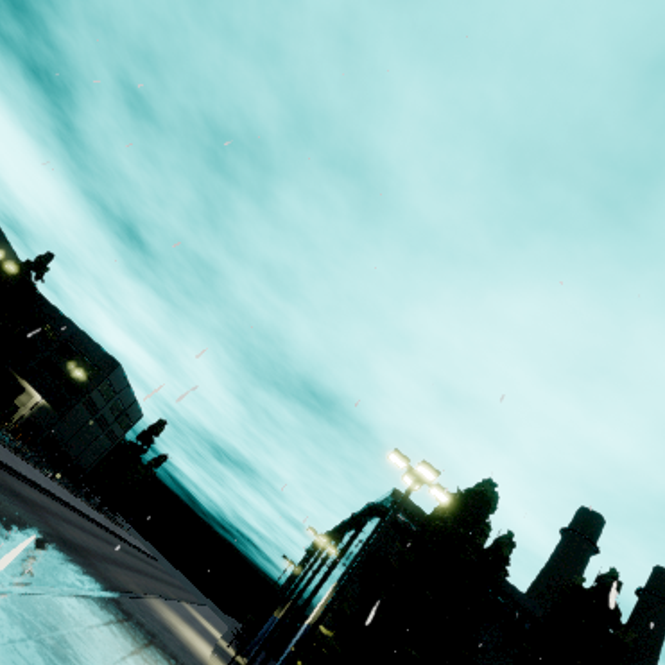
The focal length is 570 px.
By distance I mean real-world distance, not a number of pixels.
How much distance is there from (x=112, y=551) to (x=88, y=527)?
3045 mm

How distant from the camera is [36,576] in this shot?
17.5 metres

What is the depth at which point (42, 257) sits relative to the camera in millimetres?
54371

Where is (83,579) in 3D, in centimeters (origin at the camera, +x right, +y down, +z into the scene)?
(-1036, 1020, 2384)

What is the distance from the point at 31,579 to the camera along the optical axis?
653 inches

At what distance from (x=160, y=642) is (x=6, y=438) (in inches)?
1407

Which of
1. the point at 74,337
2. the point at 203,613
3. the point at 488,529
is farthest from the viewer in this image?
the point at 74,337

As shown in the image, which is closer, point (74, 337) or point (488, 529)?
point (488, 529)

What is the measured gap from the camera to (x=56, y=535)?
2878cm

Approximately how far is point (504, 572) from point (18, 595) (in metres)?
21.2

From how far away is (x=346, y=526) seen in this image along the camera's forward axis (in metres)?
49.9

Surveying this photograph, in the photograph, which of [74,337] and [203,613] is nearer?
[203,613]

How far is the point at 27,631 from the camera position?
11.3 meters

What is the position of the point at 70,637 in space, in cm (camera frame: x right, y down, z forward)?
(-615, 710, 1351)

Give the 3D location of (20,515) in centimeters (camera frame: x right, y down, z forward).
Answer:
(-1366, 794, 2495)

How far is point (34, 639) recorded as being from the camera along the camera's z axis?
11.3 metres

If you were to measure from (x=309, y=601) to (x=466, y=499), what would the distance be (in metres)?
23.6

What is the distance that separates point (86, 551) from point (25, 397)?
39.3m

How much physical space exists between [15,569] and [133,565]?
39614 millimetres

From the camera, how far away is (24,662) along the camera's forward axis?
9.78 meters

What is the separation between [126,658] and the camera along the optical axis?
53.5 feet

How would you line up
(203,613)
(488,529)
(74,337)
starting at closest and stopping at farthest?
(488,529) → (203,613) → (74,337)

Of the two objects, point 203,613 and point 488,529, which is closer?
point 488,529
